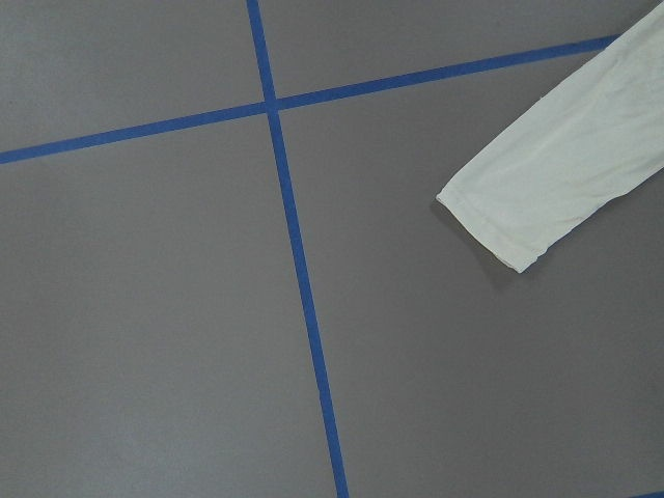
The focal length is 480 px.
Under 0.7 meters from the camera, the cuff at (498, 222)? Yes
How far away does the point at (538, 430) sit from the point where this was shot? 0.421 meters
So how far away from us is the point at (199, 323) in this picture? 0.425 meters
How far into the scene is the point at (525, 356), counting from the camera? 0.420 meters
Distance of the cuff at (498, 222) relative to the point at (525, 356)? 0.119 meters
Depth estimate for the point at (548, 119), please. 0.412 meters
How far is the point at (106, 78) from me, looking through this camera? 0.421 meters
What depth does the camera see the point at (662, 103) at? 0.409 meters
